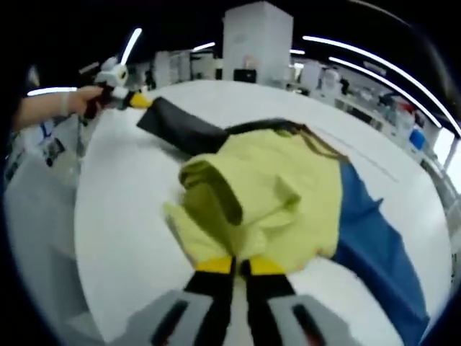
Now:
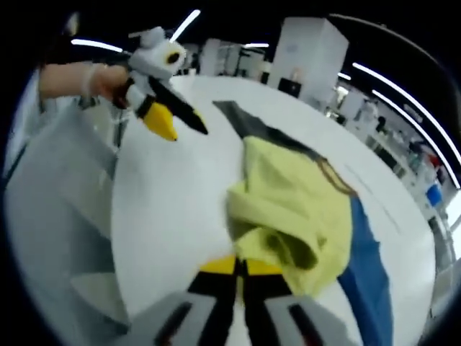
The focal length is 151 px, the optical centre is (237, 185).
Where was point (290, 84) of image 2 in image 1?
[245, 73]
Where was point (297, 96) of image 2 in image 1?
[254, 81]
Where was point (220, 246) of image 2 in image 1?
[167, 254]
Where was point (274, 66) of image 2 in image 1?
[225, 61]
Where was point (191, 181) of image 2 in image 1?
[136, 191]
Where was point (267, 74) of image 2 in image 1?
[220, 70]
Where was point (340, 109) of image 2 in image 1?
[300, 82]
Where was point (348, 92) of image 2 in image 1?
[304, 65]
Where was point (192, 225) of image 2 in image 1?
[137, 237]
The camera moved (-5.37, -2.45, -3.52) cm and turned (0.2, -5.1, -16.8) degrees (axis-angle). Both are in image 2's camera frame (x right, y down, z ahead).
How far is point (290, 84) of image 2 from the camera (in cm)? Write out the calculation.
In image 1: (245, 73)
Lens distortion: too large to triangulate
Depth by eye ≈ 201.7 cm
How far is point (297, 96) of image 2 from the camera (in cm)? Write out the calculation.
In image 1: (254, 81)
Lens distortion: too large to triangulate
Depth by eye ≈ 215.7 cm
